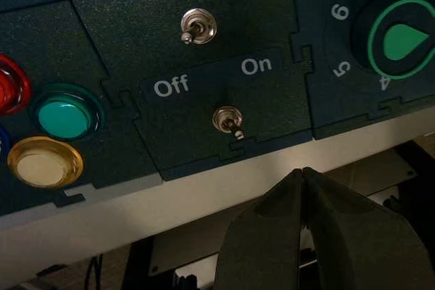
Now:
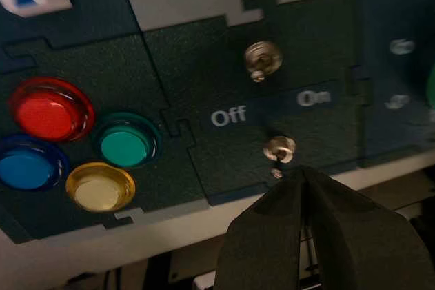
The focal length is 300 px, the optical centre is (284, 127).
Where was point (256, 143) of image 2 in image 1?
[203, 114]
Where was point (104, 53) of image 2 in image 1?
[33, 21]
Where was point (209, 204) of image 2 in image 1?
[163, 179]
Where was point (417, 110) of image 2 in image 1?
[364, 78]
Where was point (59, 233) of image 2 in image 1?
[7, 213]
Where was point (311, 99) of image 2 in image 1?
[254, 67]
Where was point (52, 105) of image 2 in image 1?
out of view
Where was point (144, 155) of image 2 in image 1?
[86, 127]
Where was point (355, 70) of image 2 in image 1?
[295, 37]
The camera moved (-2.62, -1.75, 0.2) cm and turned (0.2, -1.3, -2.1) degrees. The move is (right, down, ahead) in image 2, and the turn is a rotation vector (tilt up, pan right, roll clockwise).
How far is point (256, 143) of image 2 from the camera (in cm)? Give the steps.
In image 1: (203, 114)
Lens distortion: small
With the camera's turn undone = (203, 114) rotated by (-0.2, 1.3, 2.1) degrees = (211, 112)
Disparity in x = 211 − 256 = -45 px
Pixels from centre = 211 − 284 = -73 px
Depth = (focal length × move right − pixels from centre × move ahead) / disparity = (300 × (-2.62) − (-73) × 0.2) / (-45) = (-786 − (-14.6)) / (-45) = -771.4 / (-45) = 17.1 cm
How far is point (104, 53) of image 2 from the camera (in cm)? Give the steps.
In image 1: (33, 21)
Lens distortion: small
With the camera's turn undone = (33, 21) rotated by (-0.2, 1.3, 2.1) degrees = (49, 15)
Disparity in x = 49 − 104 = -55 px
Pixels from centre = 49 − 284 = -235 px
Depth = (focal length × move right − pixels from centre × move ahead) / disparity = (300 × (-2.62) − (-235) × 0.2) / (-55) = (-786 − (-47)) / (-55) = -739 / (-55) = 13.4 cm
